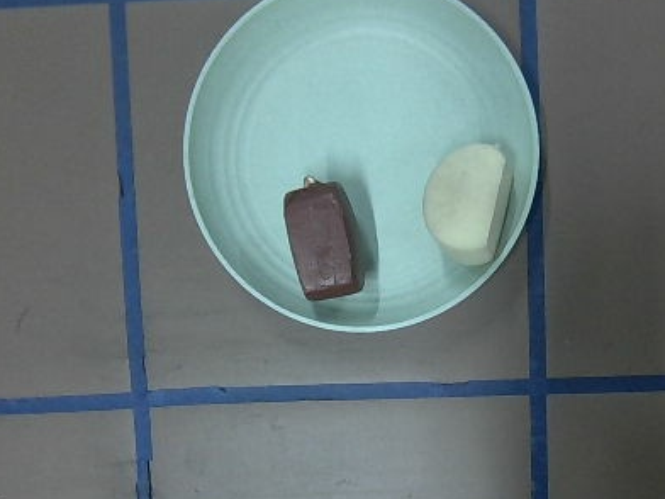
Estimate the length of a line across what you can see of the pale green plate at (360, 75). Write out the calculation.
True span: about 20.0 cm
Edges: (202, 230), (519, 72)
Apparent span = sqrt((519 - 202)^2 + (230 - 72)^2) = 354 px
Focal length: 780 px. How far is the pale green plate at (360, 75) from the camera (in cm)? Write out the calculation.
Depth = focal length * true span / apparent span = 780 * 20.0 / 354 = 44.1 cm
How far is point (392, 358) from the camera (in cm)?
47.3
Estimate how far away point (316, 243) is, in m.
0.43
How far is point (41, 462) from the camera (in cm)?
48.4
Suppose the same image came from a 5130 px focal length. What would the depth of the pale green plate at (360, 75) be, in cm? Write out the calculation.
Depth = focal length * true span / apparent span = 5130 * 20.0 / 354 = 289.8 cm
